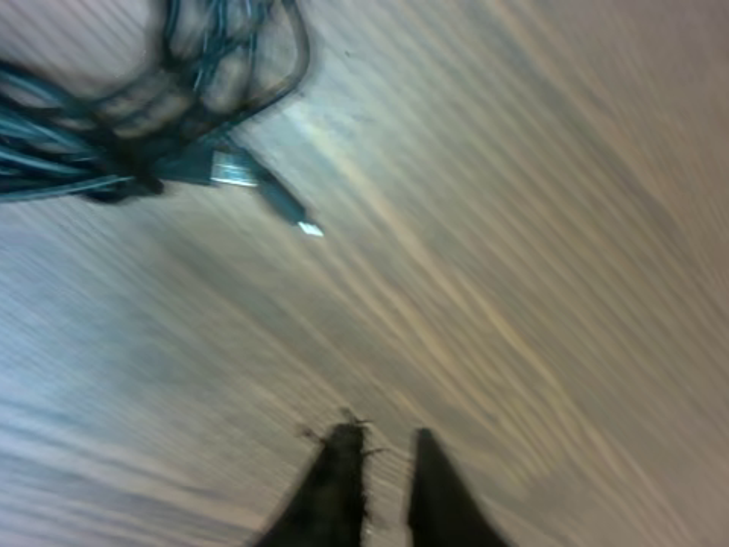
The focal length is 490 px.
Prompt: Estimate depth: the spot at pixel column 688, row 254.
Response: 30.2 centimetres.

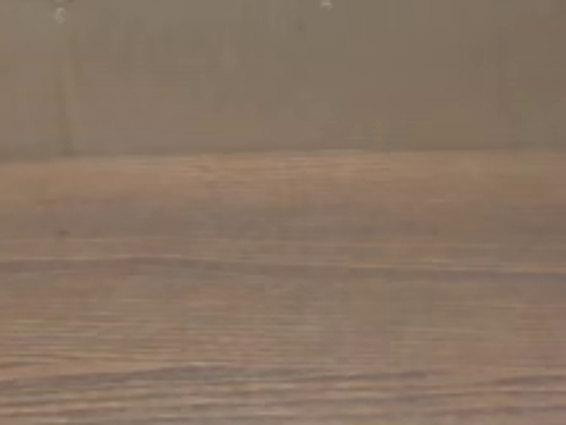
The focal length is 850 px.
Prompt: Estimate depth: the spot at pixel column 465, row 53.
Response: 61.0 centimetres.

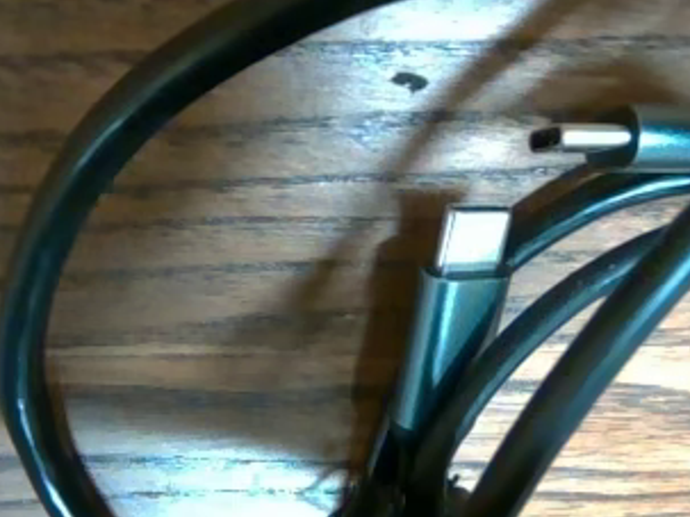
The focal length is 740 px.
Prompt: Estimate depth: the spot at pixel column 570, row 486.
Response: 11.0 centimetres.

